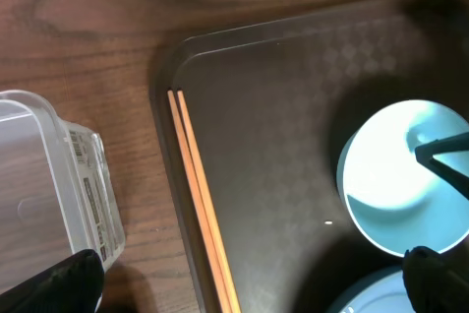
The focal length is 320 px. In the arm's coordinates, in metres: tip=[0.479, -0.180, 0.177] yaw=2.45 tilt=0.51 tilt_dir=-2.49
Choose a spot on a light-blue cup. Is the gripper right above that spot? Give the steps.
Light-blue cup: pixel (410, 211)
Where the gripper would land: (225, 199)
Gap right in the image ≈ 0.164 m
Gap up in the image ≈ -0.011 m
Image right, in the arm's axes = (cos(yaw), sin(yaw)) = (cos(2.45), sin(2.45)) = (-0.770, 0.638)
Image up, in the arm's axes = (-sin(yaw), cos(yaw)) = (-0.638, -0.770)
Move = gap right × image right + gap up × image up = 0.164 × (-0.770, 0.638) + (-0.011) × (-0.638, -0.770) = (-0.119, 0.113) m
Goal = tip + move = (0.479, -0.180) + (-0.119, 0.113) = (0.360, -0.067) m
Distance to move = √((-0.119)² + 0.113²) = 0.164 m
Lined up (within 0.02 m)? 0.164 ≥ 0.02, so no
